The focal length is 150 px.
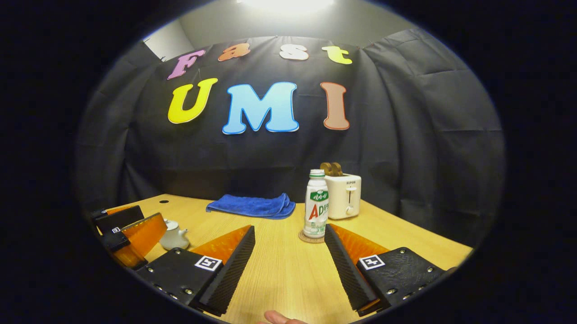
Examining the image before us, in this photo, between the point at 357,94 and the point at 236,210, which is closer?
the point at 236,210

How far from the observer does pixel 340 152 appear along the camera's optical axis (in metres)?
0.629

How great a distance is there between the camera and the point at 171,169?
0.572m

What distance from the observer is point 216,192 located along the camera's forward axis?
0.606 m

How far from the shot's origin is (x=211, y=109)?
1.827 ft

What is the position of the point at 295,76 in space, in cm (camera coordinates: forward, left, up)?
(58.2, -2.8, 50.1)

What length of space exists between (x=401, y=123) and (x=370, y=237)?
61.5cm

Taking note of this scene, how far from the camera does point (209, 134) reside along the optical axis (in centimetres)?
56.5

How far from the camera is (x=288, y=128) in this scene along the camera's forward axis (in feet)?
1.899

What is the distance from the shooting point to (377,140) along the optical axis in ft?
1.987

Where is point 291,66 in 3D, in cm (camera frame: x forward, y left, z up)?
(58.1, -1.4, 58.8)

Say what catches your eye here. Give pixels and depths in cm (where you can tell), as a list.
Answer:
- table (288, 279)
- coaster (311, 237): 31.9 cm
- water bottle (316, 203)
- teapot (173, 236)

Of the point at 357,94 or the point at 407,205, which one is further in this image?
the point at 357,94

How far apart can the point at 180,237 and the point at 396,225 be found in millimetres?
582

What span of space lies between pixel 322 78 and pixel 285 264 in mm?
839

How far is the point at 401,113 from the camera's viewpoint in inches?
20.27

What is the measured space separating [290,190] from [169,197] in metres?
0.652
